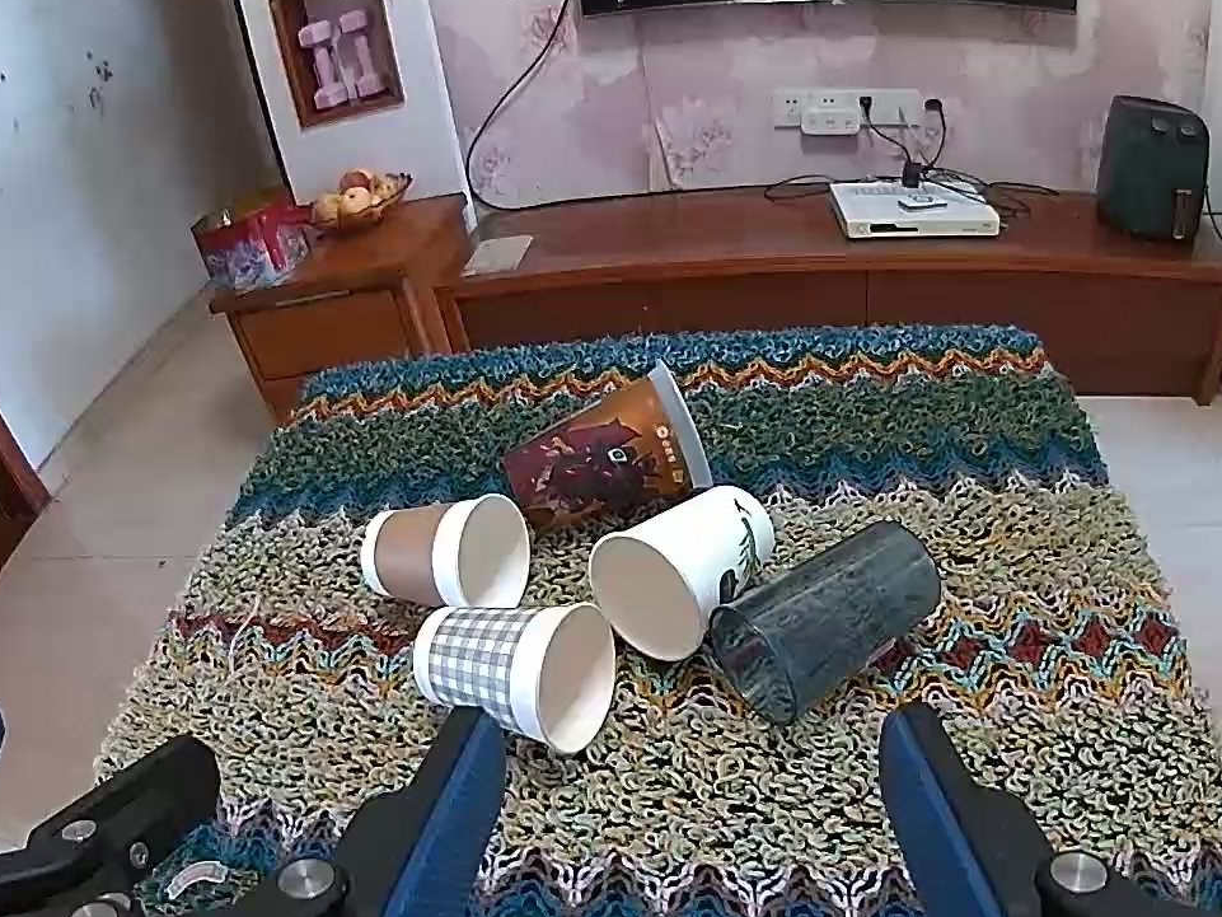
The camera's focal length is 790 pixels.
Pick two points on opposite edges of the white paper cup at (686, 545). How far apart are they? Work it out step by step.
Physical span ~ 9.5 cm
Opposite edges: (617, 632), (735, 487)
Span in pixels = sqrt((735 - 617)**2 + (632 - 487)**2) = 187 px
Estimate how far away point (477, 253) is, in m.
1.651
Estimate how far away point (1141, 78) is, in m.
1.479
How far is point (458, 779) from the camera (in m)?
0.099
